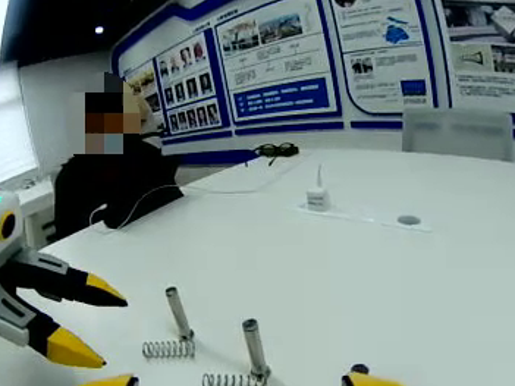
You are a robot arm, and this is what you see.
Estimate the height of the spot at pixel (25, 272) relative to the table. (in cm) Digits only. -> 11.3
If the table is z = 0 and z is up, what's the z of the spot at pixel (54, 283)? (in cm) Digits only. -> 9.1
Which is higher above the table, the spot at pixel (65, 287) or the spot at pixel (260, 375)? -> spot at pixel (65, 287)
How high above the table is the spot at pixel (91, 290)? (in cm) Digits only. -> 7.2
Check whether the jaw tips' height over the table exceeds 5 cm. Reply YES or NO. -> YES.
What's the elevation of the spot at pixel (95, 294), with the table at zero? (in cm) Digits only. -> 6.7
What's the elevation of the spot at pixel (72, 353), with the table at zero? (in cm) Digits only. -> 6.8
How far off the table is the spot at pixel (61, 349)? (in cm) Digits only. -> 7.3
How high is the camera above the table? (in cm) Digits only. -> 20.2
